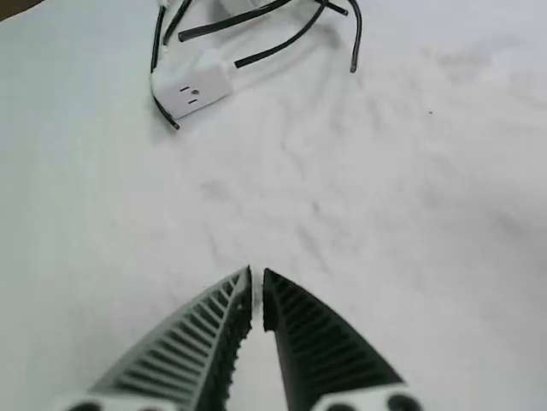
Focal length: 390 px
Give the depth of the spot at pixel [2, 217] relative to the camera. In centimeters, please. about 27.1 centimeters
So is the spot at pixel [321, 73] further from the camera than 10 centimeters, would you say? yes
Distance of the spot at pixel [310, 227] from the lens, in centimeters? about 21.9 centimeters
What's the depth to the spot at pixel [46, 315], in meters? about 0.230 meters
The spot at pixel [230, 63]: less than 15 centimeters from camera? no
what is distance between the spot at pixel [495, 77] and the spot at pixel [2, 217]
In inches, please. about 13.3 inches
